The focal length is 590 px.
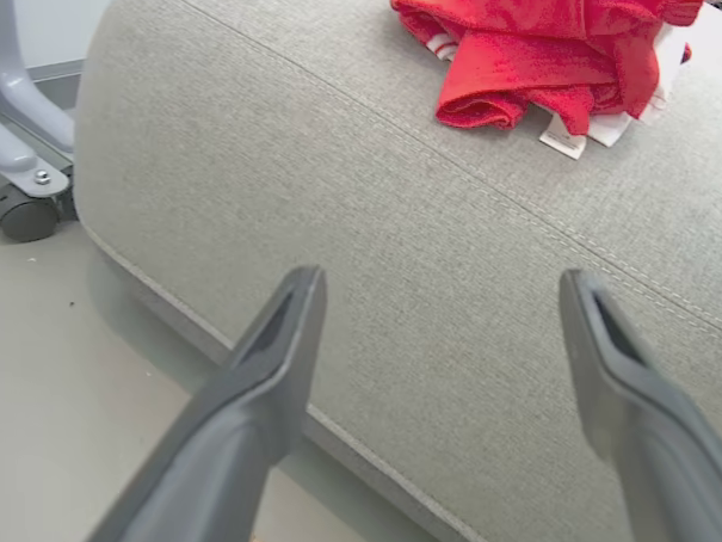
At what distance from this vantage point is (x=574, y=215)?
30.6 centimetres

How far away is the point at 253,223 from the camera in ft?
1.257

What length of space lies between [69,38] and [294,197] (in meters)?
0.561

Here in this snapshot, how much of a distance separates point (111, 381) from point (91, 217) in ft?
0.495

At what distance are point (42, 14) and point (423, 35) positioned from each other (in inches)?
21.63

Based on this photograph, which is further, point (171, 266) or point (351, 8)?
point (171, 266)

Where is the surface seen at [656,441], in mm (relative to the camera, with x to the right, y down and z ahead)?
(35, 20, 66)

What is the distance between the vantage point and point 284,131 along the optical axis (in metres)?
0.357

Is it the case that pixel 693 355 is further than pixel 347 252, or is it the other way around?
pixel 347 252

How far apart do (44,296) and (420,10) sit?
45.1 cm

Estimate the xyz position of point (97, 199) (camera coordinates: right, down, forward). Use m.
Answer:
(-0.204, -0.056, 0.480)

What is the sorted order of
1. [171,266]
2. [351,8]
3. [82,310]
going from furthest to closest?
[82,310] > [171,266] > [351,8]

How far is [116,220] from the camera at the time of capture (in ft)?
1.555

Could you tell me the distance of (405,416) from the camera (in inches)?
14.74

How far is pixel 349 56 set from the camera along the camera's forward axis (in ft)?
1.186

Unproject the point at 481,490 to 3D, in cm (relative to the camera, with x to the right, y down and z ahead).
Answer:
(7.7, 13.8, 36.6)

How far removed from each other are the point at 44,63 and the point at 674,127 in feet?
2.347

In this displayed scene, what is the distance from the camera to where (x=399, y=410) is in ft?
1.231

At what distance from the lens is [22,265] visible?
61.3cm

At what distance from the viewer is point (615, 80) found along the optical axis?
0.321 m

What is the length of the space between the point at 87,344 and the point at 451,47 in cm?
42.5

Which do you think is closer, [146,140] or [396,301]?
[396,301]

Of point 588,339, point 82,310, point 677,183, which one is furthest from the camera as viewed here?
point 82,310
